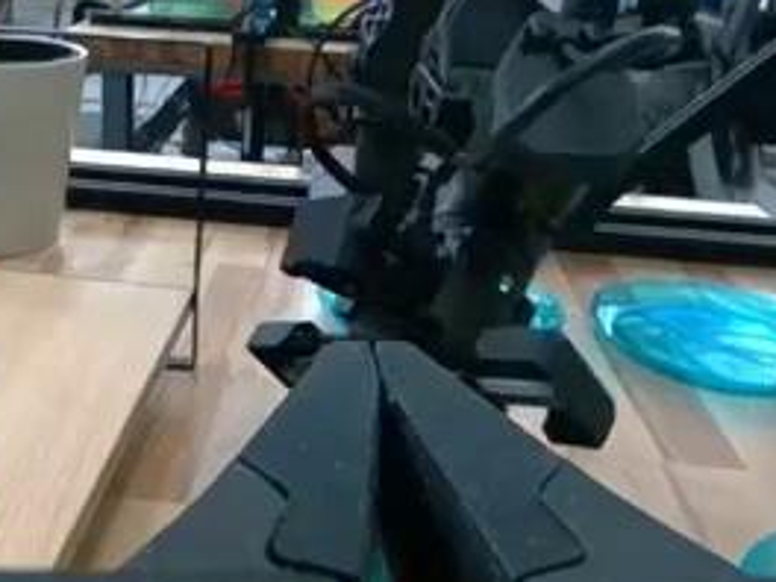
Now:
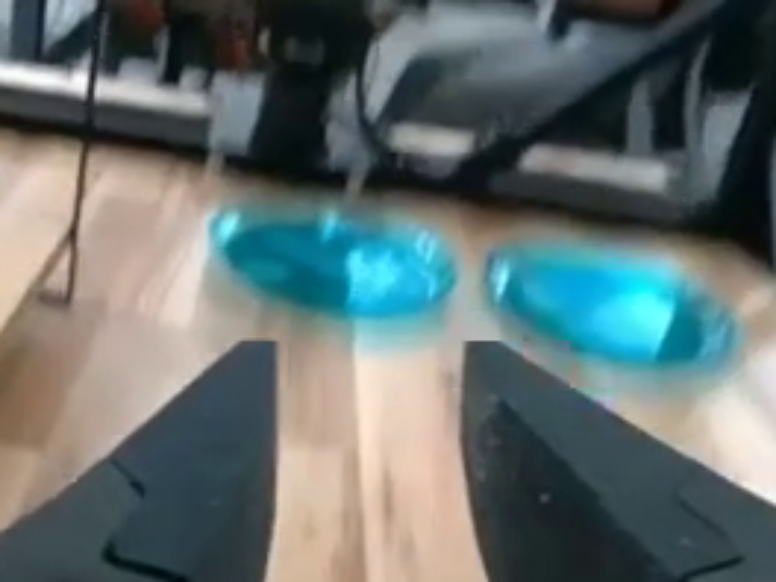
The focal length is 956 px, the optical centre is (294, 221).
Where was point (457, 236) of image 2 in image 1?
[558, 281]
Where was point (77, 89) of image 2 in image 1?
[179, 166]
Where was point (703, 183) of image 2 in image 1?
out of view
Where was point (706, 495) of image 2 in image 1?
on the gripper
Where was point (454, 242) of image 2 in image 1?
[556, 287]
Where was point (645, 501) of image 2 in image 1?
on the gripper
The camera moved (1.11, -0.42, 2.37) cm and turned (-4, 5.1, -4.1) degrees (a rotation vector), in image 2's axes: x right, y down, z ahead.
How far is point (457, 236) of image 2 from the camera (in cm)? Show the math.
Same point in image 1: (558, 281)
Lens distortion: small
Corrected for the turn = (558, 281) rotated by (4, -5.1, 4.1) degrees = (465, 229)
Shift in x = 465 - 457 = 8 px, too small to triangulate
Depth ~ 67.9 cm
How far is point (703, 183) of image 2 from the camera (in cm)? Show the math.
Same point in image 1: out of view, so can't triangulate
Depth ~ 76.9 cm
